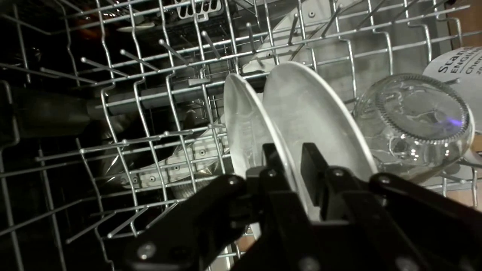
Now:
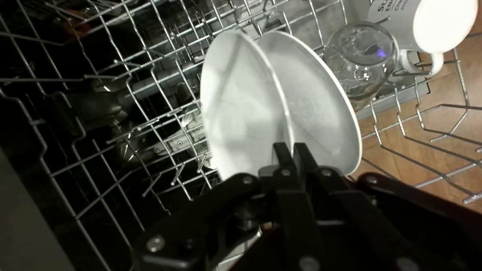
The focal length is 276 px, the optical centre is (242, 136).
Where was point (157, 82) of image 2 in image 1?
[138, 98]
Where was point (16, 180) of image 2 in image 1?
out of view
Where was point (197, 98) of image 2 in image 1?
[184, 129]
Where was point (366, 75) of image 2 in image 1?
[414, 153]
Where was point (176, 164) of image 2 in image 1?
[137, 205]
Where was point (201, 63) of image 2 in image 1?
[197, 88]
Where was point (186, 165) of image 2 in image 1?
[149, 209]
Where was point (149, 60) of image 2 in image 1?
[140, 72]
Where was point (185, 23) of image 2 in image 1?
[194, 39]
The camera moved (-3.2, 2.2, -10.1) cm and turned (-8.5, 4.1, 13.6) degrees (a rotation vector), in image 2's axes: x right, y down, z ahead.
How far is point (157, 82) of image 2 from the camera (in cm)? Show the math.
In image 1: (138, 98)
Lens distortion: small
Corrected for the turn = (138, 98) rotated by (8.5, -4.1, -13.6) degrees = (100, 83)
Shift in x = 100 − 157 = -57 px
Pixels from centre = 100 − 242 = -142 px
Depth = (focal length × move right − pixels from centre × move ahead) / shift = (276 × (-3.2) − (-142) × (-10.1)) / (-57) = (-883.2 − 1434.2) / (-57) = -2317.4 / (-57) = 40.7 cm
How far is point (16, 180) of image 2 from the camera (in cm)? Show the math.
In image 1: out of view, so can't triangulate
Depth ≈ 17.3 cm
